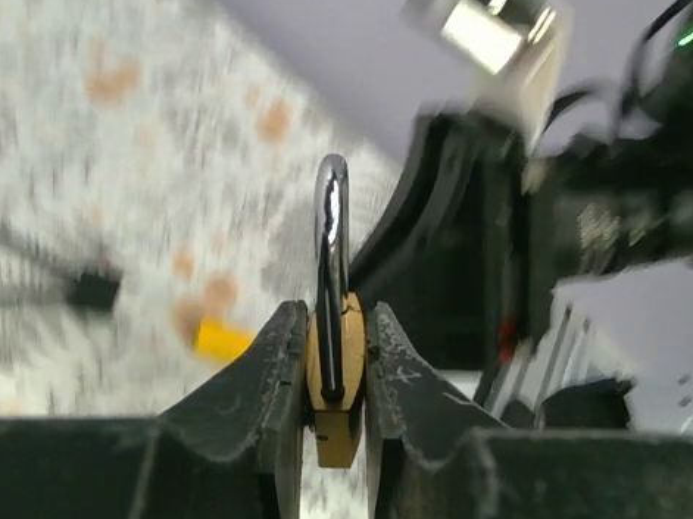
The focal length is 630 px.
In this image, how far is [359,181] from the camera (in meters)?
0.74

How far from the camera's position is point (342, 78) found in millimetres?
800

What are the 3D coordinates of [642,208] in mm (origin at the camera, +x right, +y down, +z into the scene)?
(120, -21, 256)

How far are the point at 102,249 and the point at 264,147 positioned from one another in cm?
24.0

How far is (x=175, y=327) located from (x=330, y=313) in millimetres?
395

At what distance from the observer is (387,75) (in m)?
0.77

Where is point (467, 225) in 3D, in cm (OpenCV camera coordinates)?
(4.6, -1.3, 24.3)

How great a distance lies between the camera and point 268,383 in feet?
0.31

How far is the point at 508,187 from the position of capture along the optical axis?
0.773 ft

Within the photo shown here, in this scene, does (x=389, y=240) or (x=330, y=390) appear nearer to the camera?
(x=330, y=390)

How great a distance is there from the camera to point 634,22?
62.8 centimetres

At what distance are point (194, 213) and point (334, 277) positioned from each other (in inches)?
18.47

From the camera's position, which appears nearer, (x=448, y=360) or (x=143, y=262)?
(x=448, y=360)

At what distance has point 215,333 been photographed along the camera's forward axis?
19.53 inches

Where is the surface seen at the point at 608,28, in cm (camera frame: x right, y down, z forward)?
(27.0, -23.8, 64.1)

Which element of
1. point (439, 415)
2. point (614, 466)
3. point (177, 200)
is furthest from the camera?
point (177, 200)

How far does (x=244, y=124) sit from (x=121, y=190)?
0.621 feet

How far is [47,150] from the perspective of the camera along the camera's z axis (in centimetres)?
53.1

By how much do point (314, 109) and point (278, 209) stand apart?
20.0 cm

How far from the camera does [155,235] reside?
1.764 feet

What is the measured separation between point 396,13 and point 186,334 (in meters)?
0.46

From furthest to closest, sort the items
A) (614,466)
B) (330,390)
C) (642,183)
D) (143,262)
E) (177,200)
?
(177,200), (143,262), (642,183), (330,390), (614,466)

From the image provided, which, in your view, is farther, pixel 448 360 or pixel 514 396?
pixel 514 396
